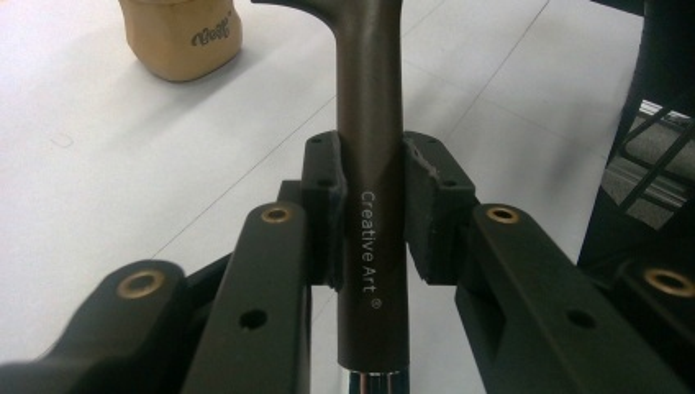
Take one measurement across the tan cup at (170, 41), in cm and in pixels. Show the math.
Actual size ≈ 8.1 cm
Opposite edges: (127, 41), (241, 41)
Size in the image = 241 − 127 = 114 px
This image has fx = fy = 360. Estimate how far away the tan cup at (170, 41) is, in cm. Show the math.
Distance from the camera = focal length × actual size ÷ size in the image = 360 × 8.1 ÷ 114 = 25.6 cm
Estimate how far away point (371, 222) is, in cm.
9.6
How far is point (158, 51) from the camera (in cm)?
25.1
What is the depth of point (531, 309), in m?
0.056
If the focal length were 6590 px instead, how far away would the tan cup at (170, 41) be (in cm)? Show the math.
Distance from the camera = focal length × actual size ÷ size in the image = 6590 × 8.1 ÷ 114 = 468.2 cm
